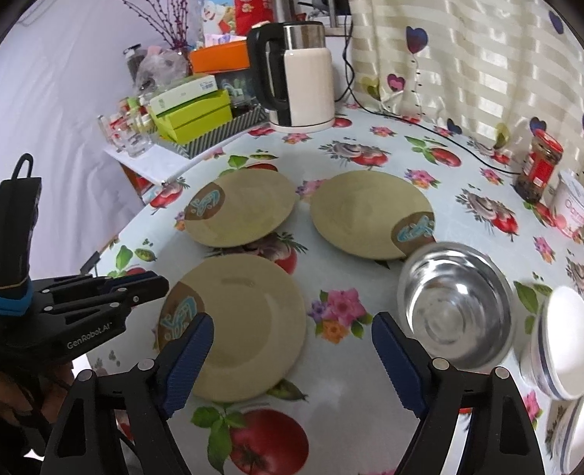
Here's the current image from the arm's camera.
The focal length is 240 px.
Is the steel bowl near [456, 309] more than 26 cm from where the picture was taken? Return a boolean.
False
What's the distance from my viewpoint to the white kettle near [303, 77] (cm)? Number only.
36.6
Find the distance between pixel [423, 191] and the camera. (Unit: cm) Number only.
30.2
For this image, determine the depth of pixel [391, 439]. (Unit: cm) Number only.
12.5
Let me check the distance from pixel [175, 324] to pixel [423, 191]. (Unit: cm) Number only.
35.6
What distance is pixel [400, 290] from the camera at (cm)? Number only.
17.2
